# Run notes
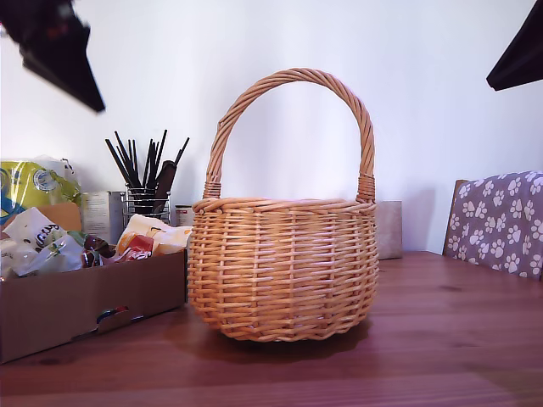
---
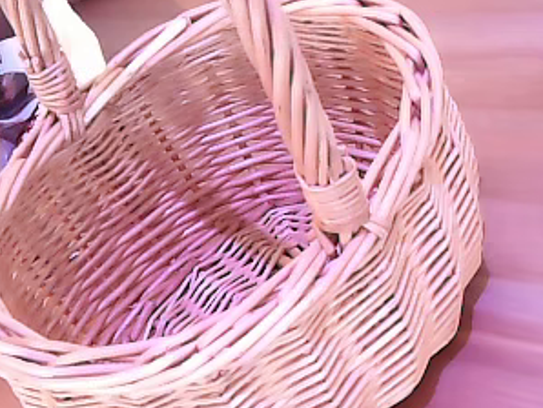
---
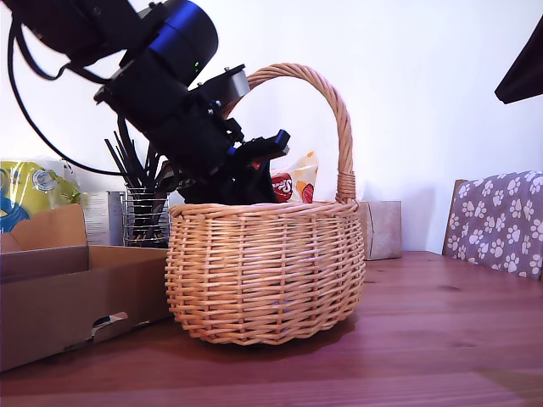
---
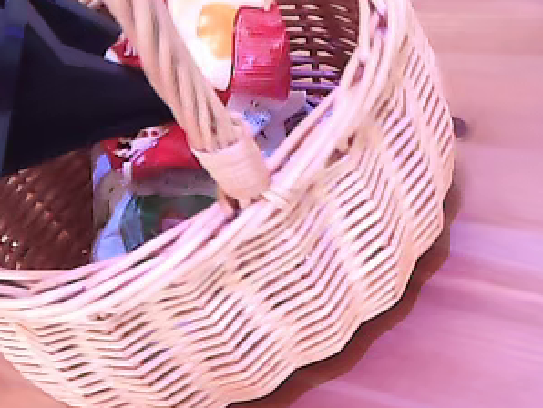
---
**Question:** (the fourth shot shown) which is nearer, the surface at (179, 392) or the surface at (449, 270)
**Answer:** surface at (179, 392)

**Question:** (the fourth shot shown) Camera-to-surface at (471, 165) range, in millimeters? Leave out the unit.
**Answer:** 400

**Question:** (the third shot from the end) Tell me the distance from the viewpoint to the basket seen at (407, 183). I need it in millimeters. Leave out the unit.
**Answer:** 286

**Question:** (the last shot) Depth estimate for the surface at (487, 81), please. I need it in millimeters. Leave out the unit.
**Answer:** 431

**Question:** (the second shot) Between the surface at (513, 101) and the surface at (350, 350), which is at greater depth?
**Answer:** surface at (513, 101)

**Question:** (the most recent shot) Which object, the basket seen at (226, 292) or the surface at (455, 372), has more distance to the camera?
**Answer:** surface at (455, 372)

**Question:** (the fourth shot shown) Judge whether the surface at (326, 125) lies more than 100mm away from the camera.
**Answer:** yes

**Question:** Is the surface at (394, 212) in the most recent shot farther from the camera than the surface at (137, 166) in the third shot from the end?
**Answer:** no

